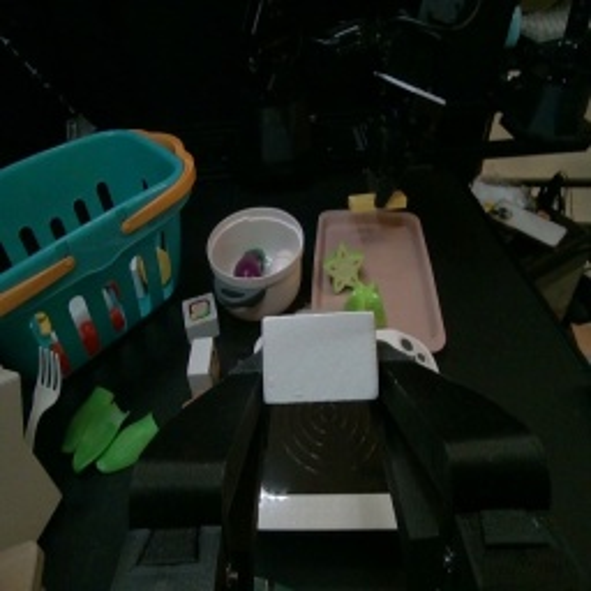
> Which of the surface at x=35, y=492 and the surface at x=273, y=137 is at the front, depth-wise? Answer in JSON.
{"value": "surface at x=35, y=492"}
> How far does the camera sit from the surface at x=77, y=208? Use cm. Answer in JSON.
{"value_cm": 51.1}
> what is distance of the surface at x=135, y=437 to the camera
Use cm. Answer in JSON.
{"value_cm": 37.9}
> which is deeper the surface at x=280, y=181 or the surface at x=338, y=515
Answer in JSON.
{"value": "surface at x=280, y=181"}
> What is the direct line distance between the surface at x=338, y=515 and the surface at x=135, y=437? Use cm. Answer in JSON.
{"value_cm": 22.5}
